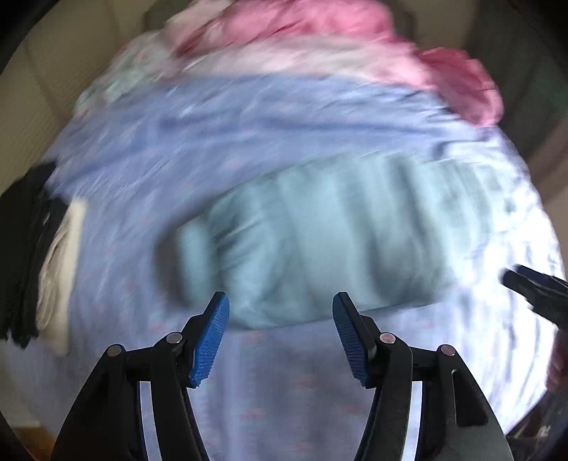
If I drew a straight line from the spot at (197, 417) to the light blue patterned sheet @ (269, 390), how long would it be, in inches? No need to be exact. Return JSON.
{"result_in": 3}
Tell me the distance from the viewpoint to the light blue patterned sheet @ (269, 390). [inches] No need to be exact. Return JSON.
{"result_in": 7}
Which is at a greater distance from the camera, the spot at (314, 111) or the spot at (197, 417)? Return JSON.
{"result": "spot at (314, 111)"}
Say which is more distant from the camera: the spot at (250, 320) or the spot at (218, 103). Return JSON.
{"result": "spot at (218, 103)"}
